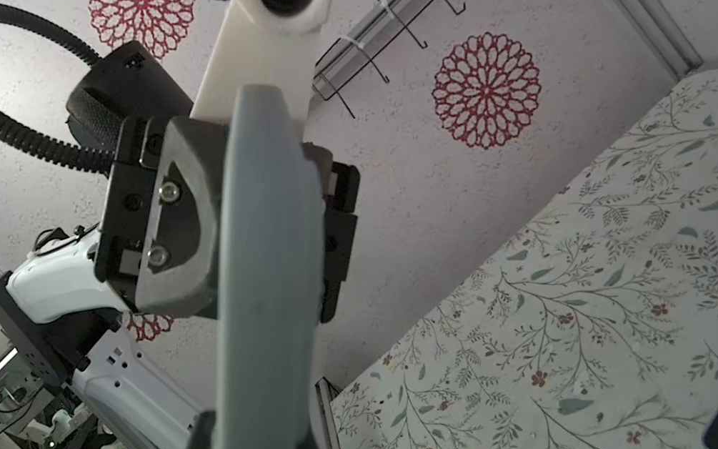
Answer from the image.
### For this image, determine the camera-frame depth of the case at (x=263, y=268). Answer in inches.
Approx. 2.5 in

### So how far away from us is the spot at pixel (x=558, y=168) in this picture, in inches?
Approx. 33.9 in

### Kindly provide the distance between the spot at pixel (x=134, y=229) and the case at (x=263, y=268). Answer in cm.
Approx. 14.4 cm

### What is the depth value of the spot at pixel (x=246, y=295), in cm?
Approx. 6.3 cm

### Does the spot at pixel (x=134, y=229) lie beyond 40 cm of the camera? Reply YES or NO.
NO

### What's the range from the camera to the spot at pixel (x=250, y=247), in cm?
Approx. 6.2 cm

